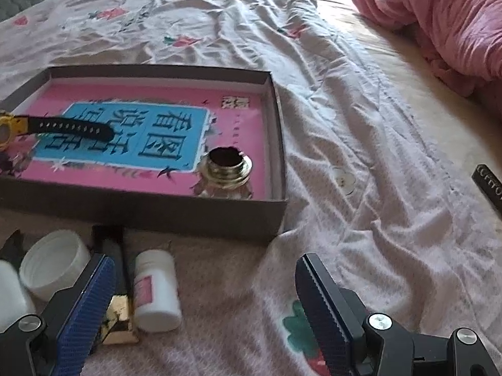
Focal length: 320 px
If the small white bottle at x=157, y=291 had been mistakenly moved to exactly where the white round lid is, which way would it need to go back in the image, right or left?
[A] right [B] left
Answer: A
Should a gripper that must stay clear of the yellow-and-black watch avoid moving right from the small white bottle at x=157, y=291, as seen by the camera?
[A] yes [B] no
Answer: B
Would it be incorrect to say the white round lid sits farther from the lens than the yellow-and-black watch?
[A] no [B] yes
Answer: B
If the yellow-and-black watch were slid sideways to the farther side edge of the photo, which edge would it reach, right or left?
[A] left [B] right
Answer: B
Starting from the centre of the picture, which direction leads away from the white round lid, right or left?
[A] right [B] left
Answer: A
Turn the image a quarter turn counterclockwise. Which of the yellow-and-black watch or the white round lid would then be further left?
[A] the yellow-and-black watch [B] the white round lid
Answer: A
